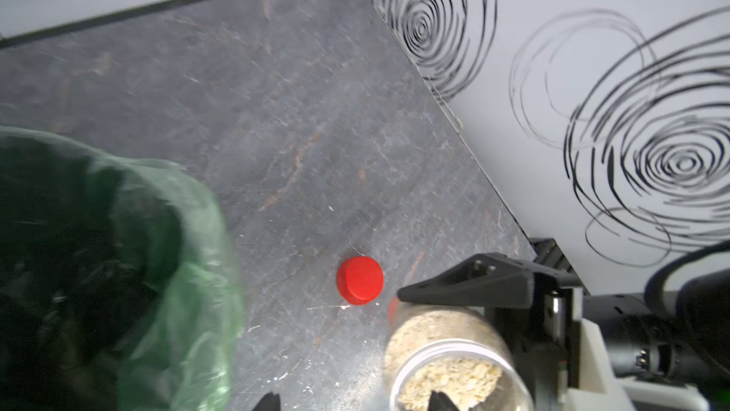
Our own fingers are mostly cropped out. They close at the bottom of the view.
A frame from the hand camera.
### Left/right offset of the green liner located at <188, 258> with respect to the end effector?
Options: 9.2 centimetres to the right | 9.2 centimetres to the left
9.2 centimetres to the left

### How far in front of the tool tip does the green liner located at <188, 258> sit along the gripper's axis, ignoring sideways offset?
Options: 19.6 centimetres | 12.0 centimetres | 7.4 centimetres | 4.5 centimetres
7.4 centimetres

